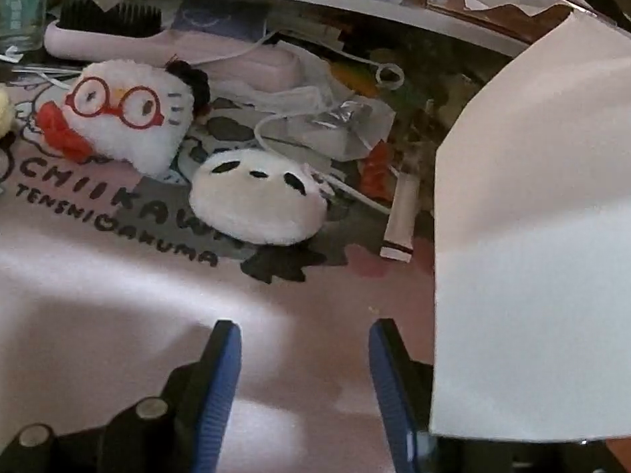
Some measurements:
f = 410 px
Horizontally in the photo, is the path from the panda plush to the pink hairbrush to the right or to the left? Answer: Left
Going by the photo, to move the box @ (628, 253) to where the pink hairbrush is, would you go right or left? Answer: Left
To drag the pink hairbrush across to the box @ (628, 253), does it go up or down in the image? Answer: Down
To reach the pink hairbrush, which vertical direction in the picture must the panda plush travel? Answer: Up
